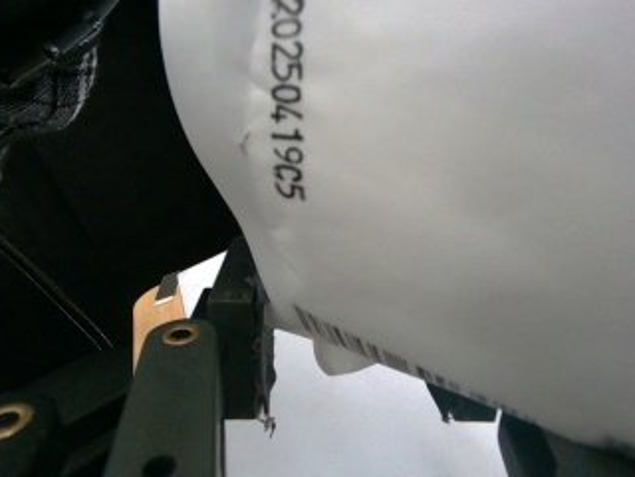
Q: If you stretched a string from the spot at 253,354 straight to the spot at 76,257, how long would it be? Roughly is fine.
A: 102 centimetres
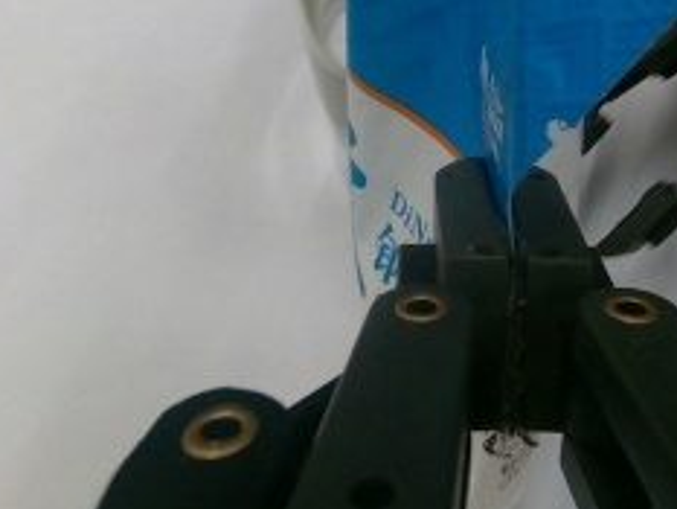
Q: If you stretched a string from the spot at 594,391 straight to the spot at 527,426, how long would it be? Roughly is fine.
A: 2 centimetres
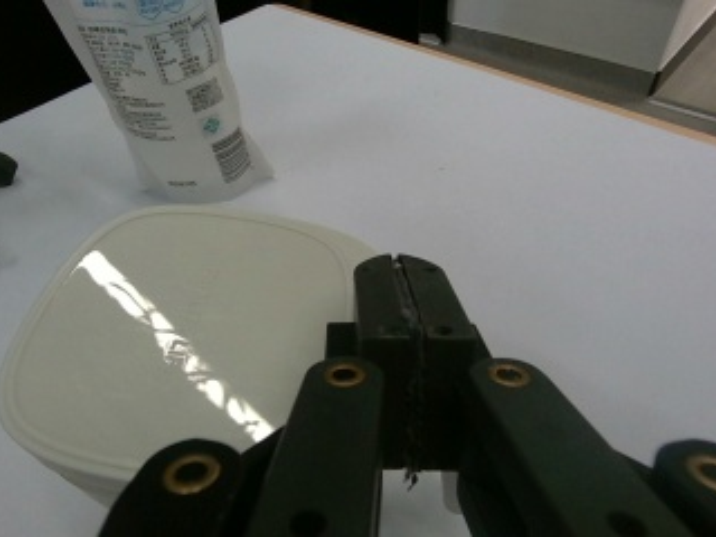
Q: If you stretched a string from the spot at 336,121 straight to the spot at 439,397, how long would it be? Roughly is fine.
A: 33 centimetres
